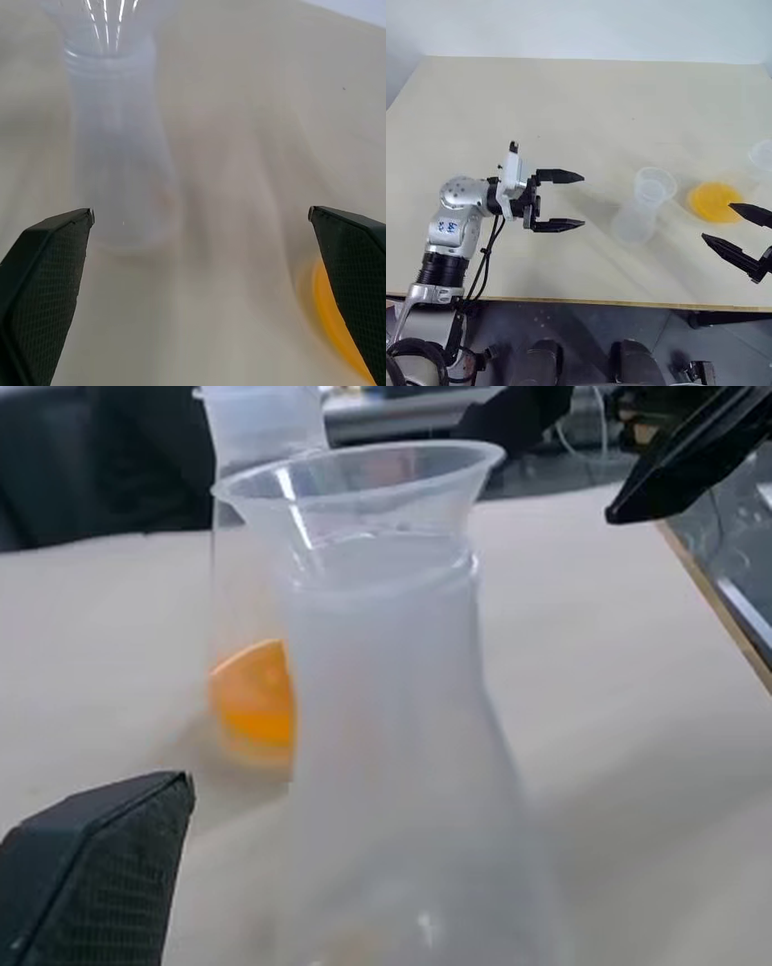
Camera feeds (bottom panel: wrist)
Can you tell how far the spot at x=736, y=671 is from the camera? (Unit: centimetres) 41.3 cm
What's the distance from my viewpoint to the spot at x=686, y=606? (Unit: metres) 0.492 m
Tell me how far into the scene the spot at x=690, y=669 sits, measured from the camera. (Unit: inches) 16.7 in
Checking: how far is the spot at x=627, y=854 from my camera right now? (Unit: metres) 0.291 m
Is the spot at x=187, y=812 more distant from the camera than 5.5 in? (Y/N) N
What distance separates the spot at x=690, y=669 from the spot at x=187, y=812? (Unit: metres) 0.366 m
